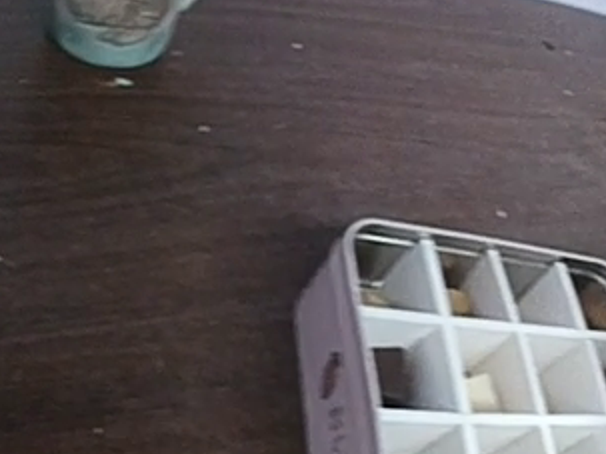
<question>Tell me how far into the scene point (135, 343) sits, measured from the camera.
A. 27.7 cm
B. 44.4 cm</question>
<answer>A</answer>
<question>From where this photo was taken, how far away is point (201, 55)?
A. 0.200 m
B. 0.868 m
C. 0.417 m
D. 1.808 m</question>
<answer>C</answer>
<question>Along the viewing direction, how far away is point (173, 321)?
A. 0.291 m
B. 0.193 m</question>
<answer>A</answer>
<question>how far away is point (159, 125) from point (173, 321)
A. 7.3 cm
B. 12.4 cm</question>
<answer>B</answer>
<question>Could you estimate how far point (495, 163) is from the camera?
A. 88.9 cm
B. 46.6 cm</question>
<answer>B</answer>
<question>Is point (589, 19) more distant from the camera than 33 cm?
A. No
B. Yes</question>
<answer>B</answer>
